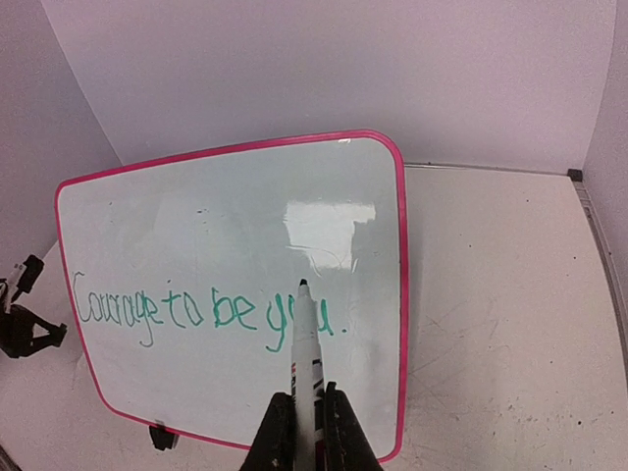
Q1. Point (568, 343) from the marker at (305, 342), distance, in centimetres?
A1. 36.8 cm.

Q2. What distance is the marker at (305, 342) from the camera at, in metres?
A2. 0.106 m.

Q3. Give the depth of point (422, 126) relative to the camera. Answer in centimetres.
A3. 55.3 cm.

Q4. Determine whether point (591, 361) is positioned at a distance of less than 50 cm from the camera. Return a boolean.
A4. True

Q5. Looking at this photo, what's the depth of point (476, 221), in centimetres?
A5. 45.6 cm.

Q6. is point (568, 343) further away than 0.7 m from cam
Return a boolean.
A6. False

